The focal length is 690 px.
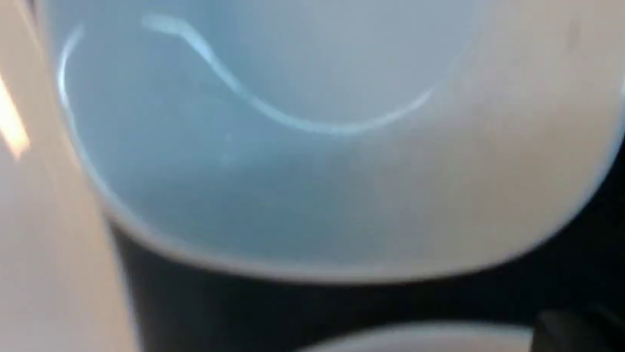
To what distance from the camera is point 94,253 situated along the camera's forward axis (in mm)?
160

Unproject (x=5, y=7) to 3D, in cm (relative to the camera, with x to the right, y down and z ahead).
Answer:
(-6.5, -3.6, 14.9)

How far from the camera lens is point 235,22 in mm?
144

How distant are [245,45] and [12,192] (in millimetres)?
64

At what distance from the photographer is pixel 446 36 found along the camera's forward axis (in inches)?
5.48

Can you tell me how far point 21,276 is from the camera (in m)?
0.164

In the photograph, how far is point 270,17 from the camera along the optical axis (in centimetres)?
14.3

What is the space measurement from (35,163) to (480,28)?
101 millimetres

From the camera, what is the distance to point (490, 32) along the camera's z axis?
0.450ft

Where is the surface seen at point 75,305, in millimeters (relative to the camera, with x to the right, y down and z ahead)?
(-56, 30, 163)

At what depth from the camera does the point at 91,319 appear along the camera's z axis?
164mm

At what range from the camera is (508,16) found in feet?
0.445

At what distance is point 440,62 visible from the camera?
14.1 centimetres

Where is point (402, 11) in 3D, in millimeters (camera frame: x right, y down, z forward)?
(18, -33, 139)

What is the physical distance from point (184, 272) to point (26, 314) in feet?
0.134
